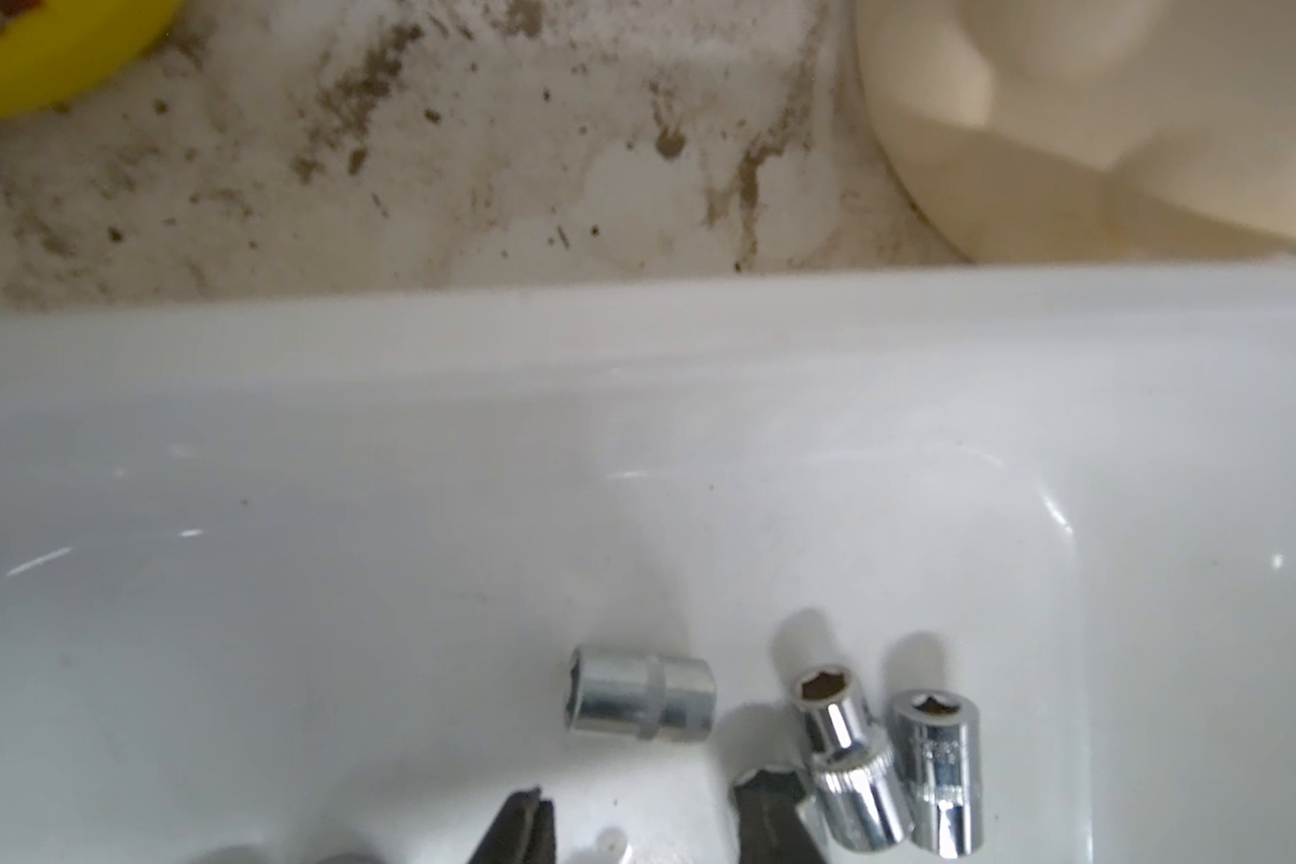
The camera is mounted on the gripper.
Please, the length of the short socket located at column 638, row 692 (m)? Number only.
0.029
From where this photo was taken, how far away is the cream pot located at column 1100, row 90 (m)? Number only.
0.074
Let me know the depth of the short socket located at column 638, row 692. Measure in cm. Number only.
11.6
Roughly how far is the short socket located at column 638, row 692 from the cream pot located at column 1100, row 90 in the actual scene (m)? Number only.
0.106
